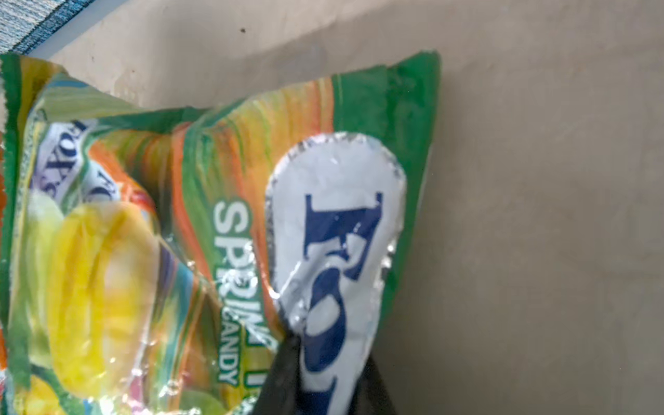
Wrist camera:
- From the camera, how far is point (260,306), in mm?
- About 86 millimeters.
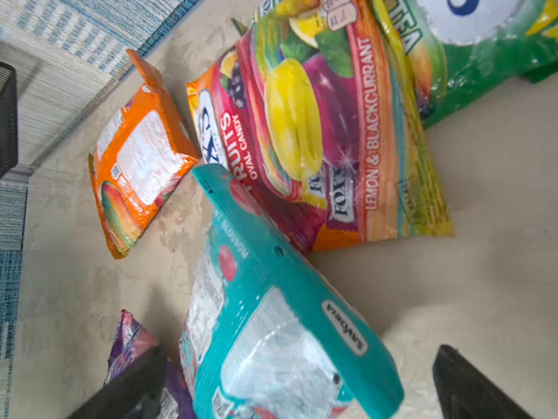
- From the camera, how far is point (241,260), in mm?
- About 133 millimeters.
